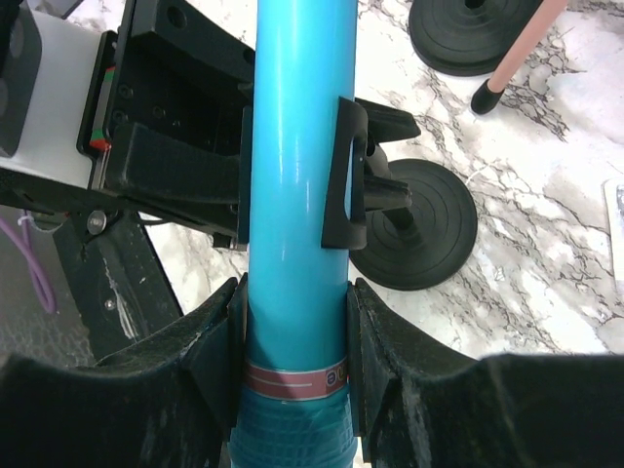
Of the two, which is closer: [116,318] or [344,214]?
[344,214]

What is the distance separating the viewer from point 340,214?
0.116 m

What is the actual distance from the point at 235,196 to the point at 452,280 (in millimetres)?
223

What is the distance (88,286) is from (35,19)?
0.395m

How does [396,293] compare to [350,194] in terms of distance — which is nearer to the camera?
[350,194]

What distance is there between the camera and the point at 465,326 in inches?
11.93

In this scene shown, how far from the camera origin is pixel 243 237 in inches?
5.15

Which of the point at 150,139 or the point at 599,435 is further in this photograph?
the point at 150,139

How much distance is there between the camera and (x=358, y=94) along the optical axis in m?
0.364

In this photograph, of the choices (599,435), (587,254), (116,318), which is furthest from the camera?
(116,318)

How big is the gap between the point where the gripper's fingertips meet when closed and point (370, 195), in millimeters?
49

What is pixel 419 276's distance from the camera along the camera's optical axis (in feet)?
1.000

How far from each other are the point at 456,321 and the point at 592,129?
7.14 inches

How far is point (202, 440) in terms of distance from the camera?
75 millimetres

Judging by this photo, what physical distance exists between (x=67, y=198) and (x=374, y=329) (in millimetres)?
180

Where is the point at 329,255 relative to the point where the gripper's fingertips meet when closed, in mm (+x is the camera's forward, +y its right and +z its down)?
(-32, 10, -14)

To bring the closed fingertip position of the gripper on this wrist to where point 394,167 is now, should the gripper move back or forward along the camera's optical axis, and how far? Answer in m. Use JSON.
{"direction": "forward", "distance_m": 0.174}

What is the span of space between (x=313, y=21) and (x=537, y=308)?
0.271 metres

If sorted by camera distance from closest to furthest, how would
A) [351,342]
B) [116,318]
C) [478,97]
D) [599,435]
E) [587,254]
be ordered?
1. [599,435]
2. [351,342]
3. [587,254]
4. [478,97]
5. [116,318]

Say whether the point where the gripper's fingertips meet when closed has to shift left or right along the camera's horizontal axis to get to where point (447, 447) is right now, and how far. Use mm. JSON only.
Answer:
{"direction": "right", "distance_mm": 21}

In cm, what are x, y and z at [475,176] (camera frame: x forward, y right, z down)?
(31.6, 13.3, -5.0)

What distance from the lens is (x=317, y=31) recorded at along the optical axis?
110mm

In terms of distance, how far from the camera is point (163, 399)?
5.5cm

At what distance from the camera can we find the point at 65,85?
0.129 meters

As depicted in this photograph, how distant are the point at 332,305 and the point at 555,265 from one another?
9.61 inches

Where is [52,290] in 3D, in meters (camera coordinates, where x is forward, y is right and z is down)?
(0.471, -0.328, 0.066)

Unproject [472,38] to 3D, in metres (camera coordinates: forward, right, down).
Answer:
(0.316, 0.132, -0.166)
